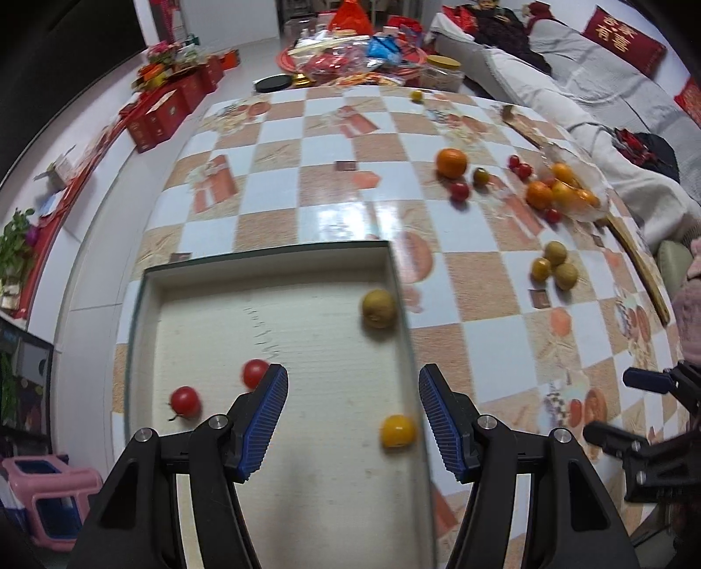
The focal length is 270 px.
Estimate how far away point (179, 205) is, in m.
0.253
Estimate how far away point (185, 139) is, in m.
1.266
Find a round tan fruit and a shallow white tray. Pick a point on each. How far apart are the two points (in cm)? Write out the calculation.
Round tan fruit: at (378, 309), depth ≈ 18.3 cm
Shallow white tray: at (327, 500), depth ≈ 14.6 cm
Offset across the image ≈ 13.5 cm
Depth offset = 18.3 - 14.6 = 3.7 cm
Straight-line distance = √(offset across the image² + depth offset²) = √(13.5² + 3.7²) = 14.0 cm
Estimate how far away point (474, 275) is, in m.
0.222
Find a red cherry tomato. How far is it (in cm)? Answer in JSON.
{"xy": [254, 370], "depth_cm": 16.4}
